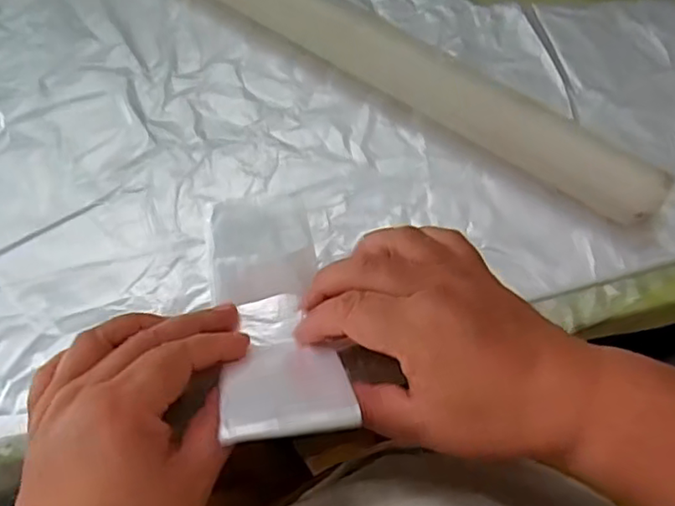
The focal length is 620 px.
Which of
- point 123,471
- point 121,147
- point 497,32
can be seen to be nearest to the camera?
point 123,471

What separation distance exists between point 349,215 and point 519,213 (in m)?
0.107

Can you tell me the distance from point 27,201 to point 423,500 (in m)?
0.294

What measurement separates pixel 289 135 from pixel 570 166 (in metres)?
0.176

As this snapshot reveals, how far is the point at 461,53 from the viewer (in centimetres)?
42.9

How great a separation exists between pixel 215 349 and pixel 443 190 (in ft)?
0.570

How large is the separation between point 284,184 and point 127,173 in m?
0.097

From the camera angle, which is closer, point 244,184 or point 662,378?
point 662,378

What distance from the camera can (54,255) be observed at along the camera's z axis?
361 millimetres

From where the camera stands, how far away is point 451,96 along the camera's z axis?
0.381m

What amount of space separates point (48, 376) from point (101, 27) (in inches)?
9.40

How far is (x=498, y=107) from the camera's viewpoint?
37.8 centimetres

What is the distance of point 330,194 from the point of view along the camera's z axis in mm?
385

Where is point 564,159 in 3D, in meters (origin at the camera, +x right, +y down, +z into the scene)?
(0.137, -0.056, 0.372)

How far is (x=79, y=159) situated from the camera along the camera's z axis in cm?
38.1

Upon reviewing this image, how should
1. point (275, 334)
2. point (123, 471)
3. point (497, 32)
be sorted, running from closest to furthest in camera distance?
1. point (123, 471)
2. point (275, 334)
3. point (497, 32)

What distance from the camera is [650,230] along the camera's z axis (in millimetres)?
384

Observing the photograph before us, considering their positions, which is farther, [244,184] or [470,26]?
[470,26]

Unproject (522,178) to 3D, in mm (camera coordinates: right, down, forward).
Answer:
(118, -48, 392)

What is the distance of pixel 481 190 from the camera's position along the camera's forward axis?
39.2 cm

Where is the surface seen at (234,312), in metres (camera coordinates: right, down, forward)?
(-0.059, 0.034, 0.350)

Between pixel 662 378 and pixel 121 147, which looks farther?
pixel 121 147

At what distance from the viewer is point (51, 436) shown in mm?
284
